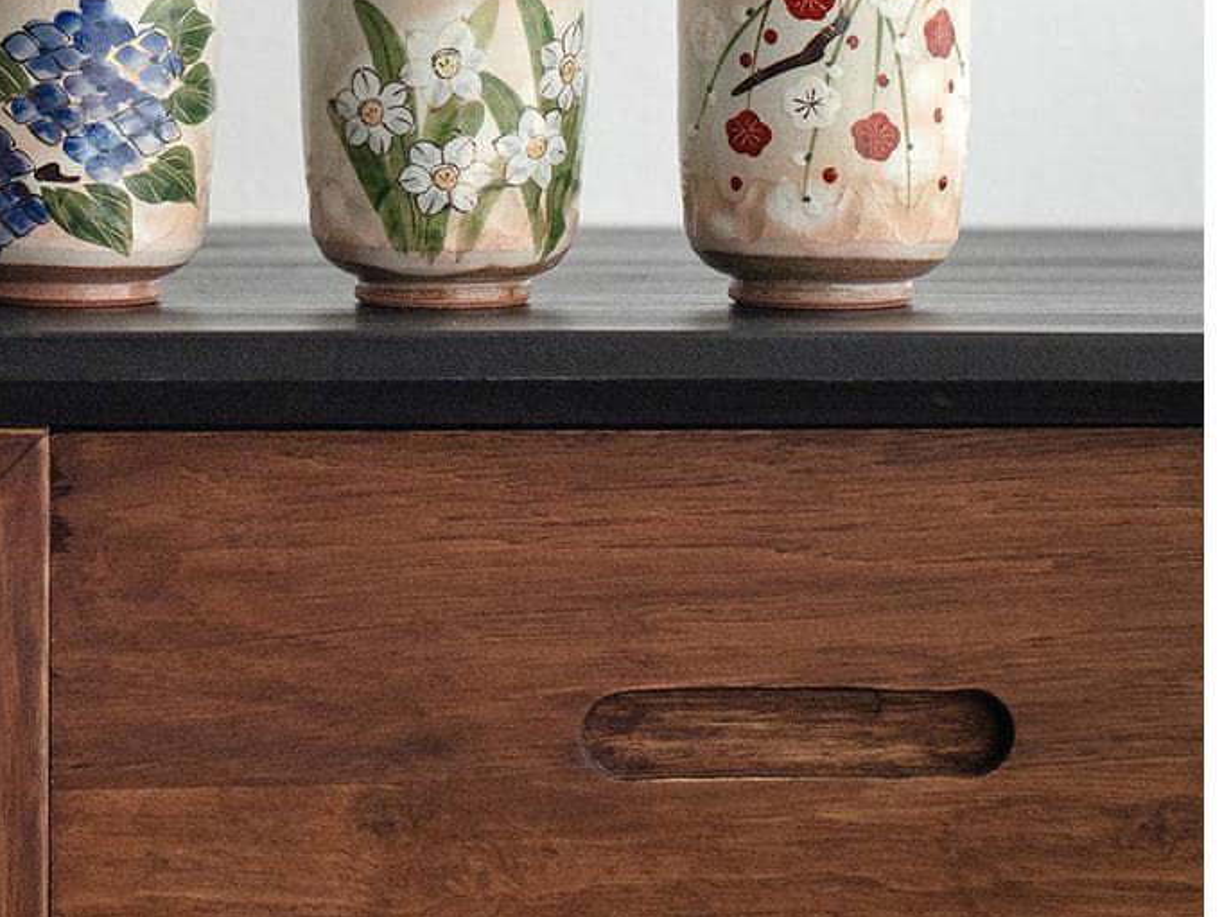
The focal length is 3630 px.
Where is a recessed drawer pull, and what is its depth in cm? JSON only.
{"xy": [795, 731], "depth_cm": 85.0}
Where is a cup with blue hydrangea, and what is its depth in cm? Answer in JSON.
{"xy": [72, 115], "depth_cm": 87.0}
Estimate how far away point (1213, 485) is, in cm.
82.7
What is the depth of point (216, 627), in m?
0.839
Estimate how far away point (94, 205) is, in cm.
87.2
